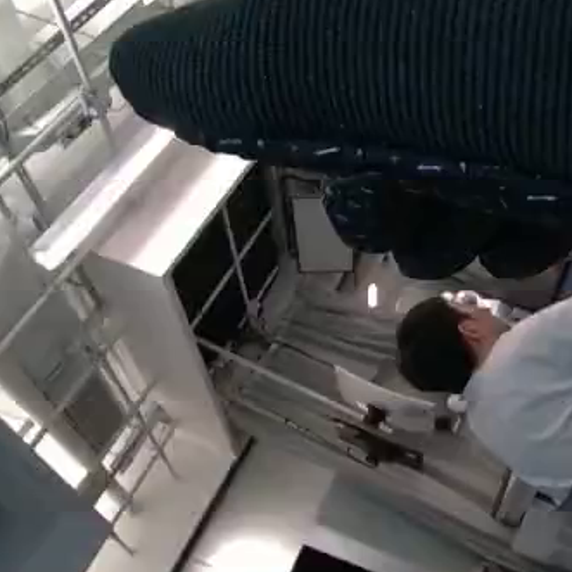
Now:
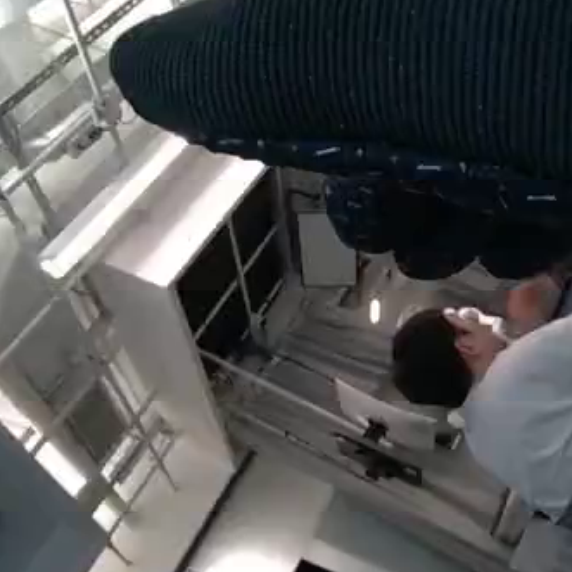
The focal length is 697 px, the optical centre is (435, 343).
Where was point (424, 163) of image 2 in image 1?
on the gripper
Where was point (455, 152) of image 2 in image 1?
on the gripper
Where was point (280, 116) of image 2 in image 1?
on the gripper
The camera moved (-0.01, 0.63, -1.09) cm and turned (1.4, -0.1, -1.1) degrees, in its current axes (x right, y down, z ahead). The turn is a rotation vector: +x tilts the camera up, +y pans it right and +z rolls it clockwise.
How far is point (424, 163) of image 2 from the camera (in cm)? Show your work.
In image 1: it moves with the camera, so can't triangulate
Estimated depth ≈ 7.6 cm
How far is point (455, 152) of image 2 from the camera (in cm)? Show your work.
In image 1: it moves with the camera, so can't triangulate
Estimated depth ≈ 7.4 cm
